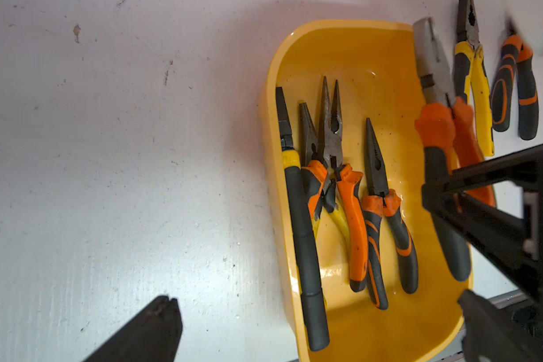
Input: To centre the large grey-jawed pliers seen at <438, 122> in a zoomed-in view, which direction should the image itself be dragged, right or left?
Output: Left.
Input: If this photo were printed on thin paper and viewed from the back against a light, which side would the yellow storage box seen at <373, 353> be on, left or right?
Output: Left.
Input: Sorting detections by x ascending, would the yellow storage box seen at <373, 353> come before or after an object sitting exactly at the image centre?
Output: After.
